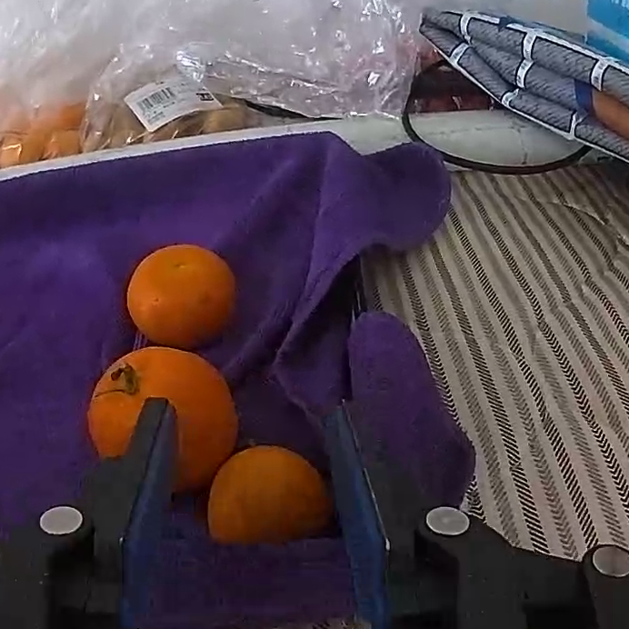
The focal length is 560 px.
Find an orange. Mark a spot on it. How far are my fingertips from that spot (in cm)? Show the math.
Where the fingertips would meet: at (258, 426), depth ~ 12.9 cm
Orange: at (179, 291), depth ~ 19.7 cm
Forward = object depth - fingertip depth = 19.7 - 12.9 = 6.8 cm
Right of the fingertips ~ -2.7 cm
Down from the fingertips ~ -3.0 cm
Distance = sqrt(forward**2 + right**2 + down**2) = sqrt(6.8**2 + (-2.7)**2 + (-3.0)**2) = 7.9 cm
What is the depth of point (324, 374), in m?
0.17
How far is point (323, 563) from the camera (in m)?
0.11
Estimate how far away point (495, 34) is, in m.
0.25
